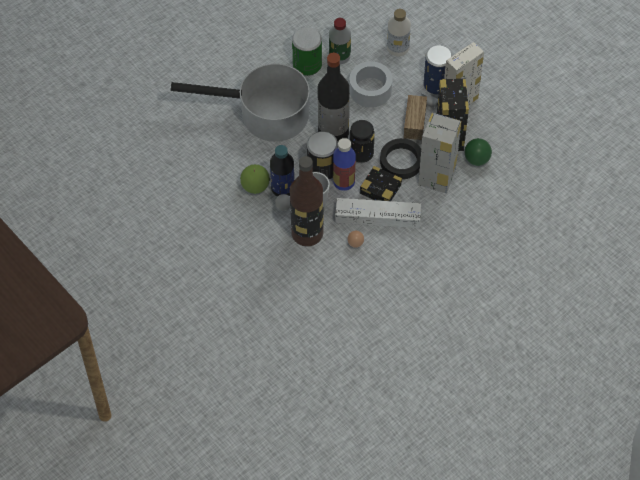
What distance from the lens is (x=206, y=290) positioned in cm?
384.0

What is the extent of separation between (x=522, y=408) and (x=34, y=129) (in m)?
1.384

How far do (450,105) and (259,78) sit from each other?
504 millimetres

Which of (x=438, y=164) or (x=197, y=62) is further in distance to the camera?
(x=197, y=62)

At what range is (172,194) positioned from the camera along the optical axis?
3.979 m

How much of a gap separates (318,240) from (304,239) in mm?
41

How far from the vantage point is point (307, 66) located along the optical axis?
4.123m

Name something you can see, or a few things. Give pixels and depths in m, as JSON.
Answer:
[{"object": "bottle", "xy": [398, 33], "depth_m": 4.111}, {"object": "jar", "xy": [362, 140], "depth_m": 3.939}]

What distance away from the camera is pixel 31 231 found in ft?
12.884

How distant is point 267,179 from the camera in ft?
12.937

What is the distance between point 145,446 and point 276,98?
97.9cm

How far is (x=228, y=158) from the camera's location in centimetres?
403.2

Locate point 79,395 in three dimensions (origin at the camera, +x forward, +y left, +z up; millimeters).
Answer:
(3703, 539, -348)

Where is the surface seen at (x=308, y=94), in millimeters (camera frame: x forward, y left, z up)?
(4013, 28, 353)

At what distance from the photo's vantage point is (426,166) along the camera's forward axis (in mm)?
3908

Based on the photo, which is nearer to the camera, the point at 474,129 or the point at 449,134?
the point at 449,134

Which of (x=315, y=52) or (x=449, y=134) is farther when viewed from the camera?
(x=315, y=52)

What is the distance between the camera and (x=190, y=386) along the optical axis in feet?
12.180
